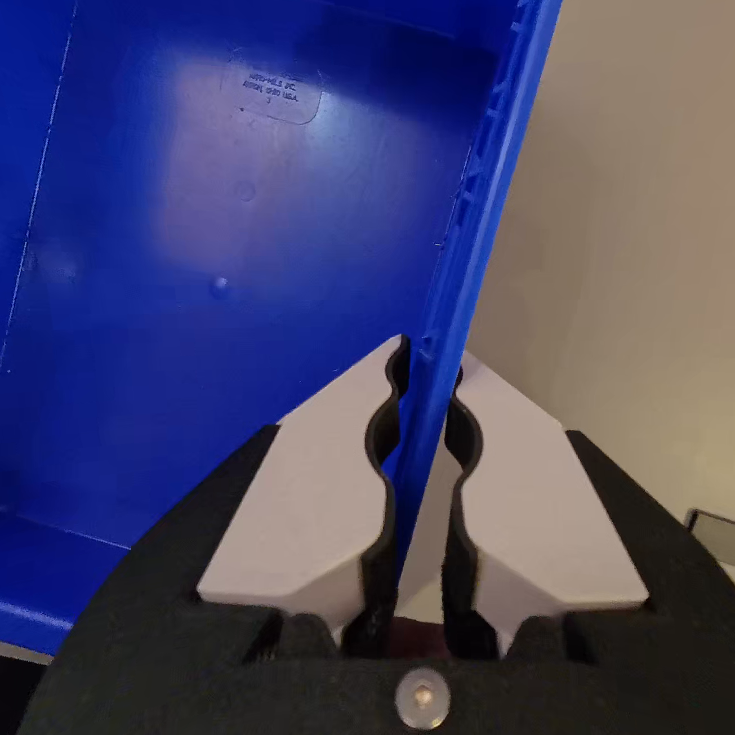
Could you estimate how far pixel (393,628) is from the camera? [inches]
~8.3 in.
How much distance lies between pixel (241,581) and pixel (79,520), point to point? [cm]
~20.2 cm.
